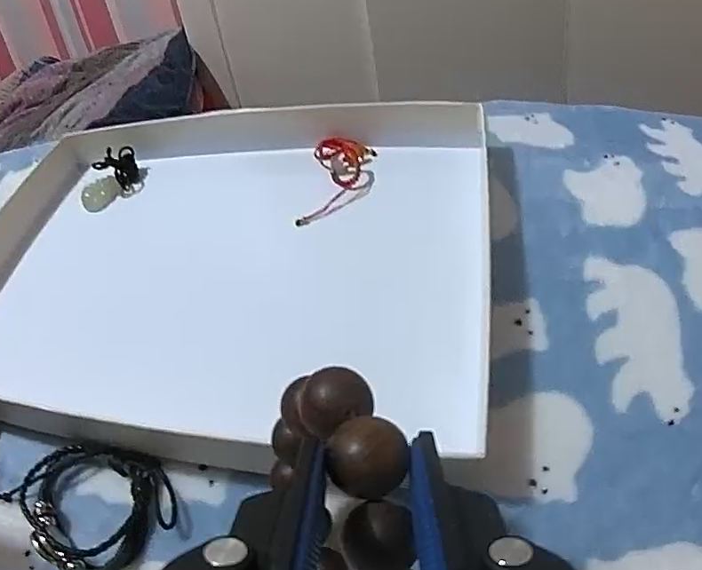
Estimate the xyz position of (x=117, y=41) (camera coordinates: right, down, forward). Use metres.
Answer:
(-0.833, -0.875, 1.690)

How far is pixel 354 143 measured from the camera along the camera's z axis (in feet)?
1.19

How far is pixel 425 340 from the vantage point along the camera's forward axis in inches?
9.93

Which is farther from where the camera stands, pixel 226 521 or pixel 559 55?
pixel 559 55

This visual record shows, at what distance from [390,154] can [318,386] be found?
0.850 ft

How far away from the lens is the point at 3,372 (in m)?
0.28

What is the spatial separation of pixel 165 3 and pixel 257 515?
1885mm

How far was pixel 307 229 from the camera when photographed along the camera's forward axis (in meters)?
0.32

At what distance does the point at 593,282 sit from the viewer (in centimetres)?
26.3

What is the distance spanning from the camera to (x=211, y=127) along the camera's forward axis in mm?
374

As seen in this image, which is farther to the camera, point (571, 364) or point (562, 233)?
point (562, 233)

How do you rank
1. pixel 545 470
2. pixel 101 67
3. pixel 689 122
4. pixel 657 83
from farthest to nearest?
pixel 101 67 → pixel 657 83 → pixel 689 122 → pixel 545 470

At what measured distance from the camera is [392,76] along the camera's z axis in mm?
1088

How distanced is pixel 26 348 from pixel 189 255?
0.384 feet

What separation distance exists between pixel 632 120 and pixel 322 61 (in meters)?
0.85

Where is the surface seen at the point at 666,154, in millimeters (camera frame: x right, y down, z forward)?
(217, -92, 326)

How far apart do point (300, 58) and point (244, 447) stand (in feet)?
3.42

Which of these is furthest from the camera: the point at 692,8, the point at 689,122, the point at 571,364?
the point at 692,8

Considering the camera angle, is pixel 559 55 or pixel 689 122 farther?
pixel 559 55

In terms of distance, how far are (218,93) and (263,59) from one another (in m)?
0.14

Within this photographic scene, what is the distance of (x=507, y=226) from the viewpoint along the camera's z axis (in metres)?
0.30

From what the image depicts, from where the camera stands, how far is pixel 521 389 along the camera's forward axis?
9.02 inches

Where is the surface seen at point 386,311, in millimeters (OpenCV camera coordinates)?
(18, 13, 268)
